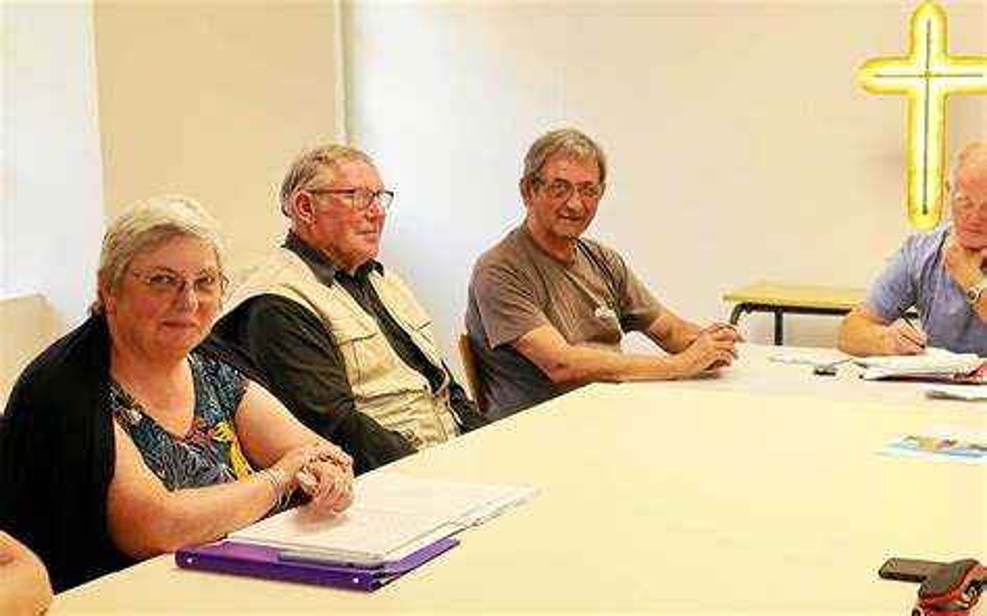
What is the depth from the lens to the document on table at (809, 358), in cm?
370.9
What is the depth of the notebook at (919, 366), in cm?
333.8
